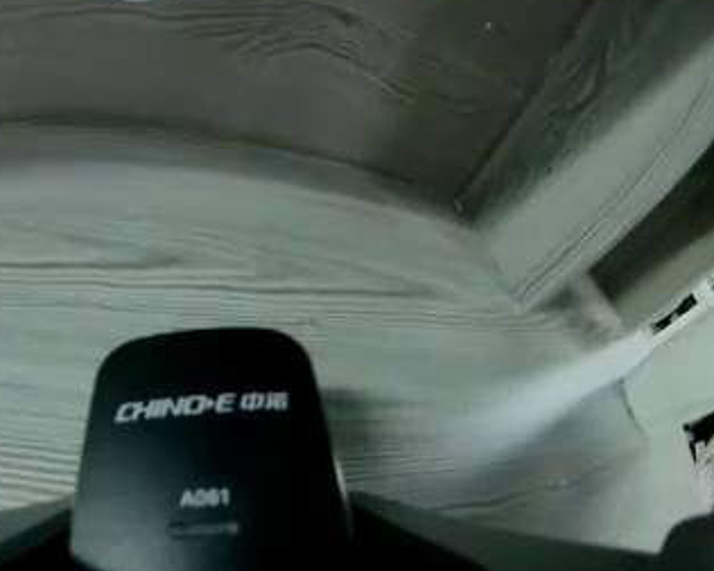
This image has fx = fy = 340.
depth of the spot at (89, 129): 181 millimeters
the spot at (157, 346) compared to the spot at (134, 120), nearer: the spot at (157, 346)
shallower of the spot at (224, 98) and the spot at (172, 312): the spot at (172, 312)
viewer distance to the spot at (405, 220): 272 millimeters
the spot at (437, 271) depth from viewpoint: 246 millimeters
